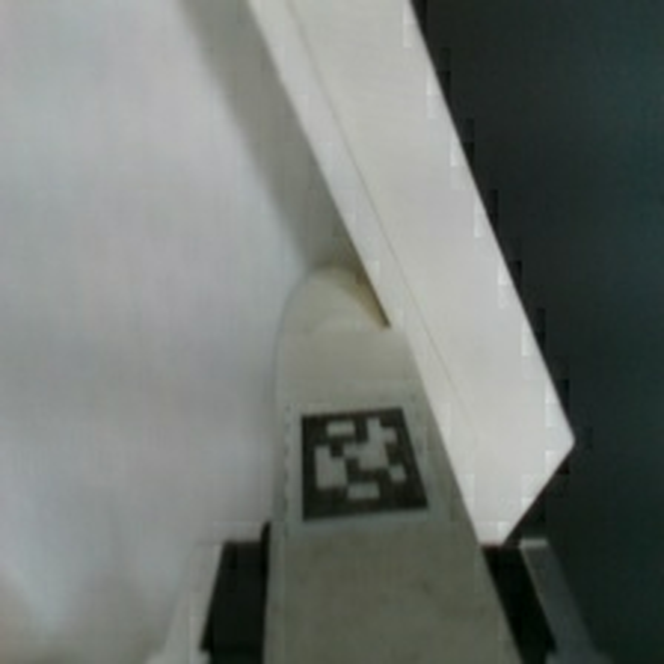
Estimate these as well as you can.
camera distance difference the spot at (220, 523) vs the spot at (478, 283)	4 cm
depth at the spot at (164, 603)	15 cm
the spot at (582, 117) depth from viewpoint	14 cm
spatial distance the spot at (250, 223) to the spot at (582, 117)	10 cm
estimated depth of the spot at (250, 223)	13 cm
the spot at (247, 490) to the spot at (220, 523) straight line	1 cm
